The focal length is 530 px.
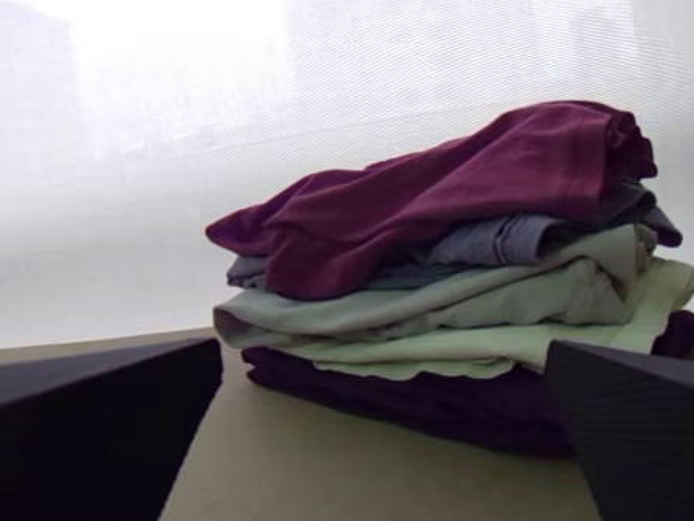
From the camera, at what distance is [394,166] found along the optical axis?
1.140ft

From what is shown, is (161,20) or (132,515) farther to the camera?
(161,20)

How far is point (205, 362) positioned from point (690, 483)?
0.085 meters

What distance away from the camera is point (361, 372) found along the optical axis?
0.337 metres

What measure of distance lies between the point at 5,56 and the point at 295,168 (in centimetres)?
42.8

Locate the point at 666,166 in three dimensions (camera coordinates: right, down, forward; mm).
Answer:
(427, -120, 613)

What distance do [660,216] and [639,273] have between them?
51 mm

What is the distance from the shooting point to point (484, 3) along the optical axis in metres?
0.556

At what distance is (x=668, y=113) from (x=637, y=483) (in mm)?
685

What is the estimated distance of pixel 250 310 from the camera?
38.6 cm

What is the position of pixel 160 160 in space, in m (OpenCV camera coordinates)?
(-0.225, -0.116, 0.602)

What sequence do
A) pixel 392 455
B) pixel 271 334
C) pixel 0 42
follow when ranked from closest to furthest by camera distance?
pixel 392 455 < pixel 271 334 < pixel 0 42

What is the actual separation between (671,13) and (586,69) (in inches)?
6.43

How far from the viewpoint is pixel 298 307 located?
366 mm

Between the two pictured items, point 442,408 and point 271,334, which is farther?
point 271,334

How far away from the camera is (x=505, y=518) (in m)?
0.241

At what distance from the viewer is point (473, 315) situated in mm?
276

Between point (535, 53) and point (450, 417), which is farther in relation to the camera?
point (535, 53)

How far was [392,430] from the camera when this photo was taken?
1.118ft

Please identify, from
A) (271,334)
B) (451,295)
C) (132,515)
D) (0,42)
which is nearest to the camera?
(132,515)

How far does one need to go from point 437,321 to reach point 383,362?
0.052 m

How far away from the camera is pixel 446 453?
305 millimetres

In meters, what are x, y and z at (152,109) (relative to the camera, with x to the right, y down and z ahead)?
(-0.234, -0.175, 0.586)
